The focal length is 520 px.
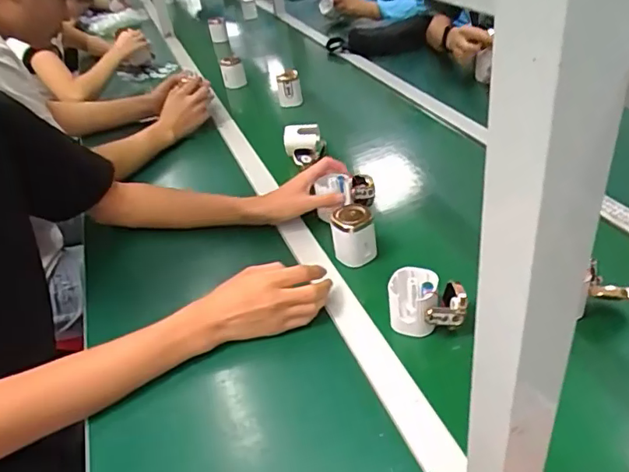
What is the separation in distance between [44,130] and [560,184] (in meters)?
0.802

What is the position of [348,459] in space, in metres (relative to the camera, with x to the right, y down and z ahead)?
(0.034, 0.221, 0.511)

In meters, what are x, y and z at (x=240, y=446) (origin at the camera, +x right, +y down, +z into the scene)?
(-0.076, 0.217, 0.542)

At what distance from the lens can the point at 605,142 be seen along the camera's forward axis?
0.659ft

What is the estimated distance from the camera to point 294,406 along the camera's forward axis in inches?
22.08

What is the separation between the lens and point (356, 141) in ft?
5.919

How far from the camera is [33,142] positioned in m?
0.804

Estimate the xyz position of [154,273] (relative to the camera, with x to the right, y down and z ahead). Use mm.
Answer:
(-280, 66, 937)

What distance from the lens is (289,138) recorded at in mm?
1073

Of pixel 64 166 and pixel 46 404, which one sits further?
pixel 64 166

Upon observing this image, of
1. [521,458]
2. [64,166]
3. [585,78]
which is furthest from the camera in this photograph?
[64,166]

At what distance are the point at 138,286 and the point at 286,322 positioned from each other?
0.413 metres

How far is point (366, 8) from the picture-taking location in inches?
75.70

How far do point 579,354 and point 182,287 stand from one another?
25.55 inches

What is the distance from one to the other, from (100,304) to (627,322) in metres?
0.844

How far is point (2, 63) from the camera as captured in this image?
878mm

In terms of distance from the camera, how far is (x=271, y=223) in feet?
2.874

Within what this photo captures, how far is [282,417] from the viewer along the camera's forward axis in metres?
0.554

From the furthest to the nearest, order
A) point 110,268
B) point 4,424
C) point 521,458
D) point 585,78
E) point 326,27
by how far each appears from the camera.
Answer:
point 326,27
point 110,268
point 4,424
point 521,458
point 585,78

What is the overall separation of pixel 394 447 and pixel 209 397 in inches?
8.67

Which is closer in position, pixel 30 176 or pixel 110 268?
pixel 30 176

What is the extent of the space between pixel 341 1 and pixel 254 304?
5.026 ft
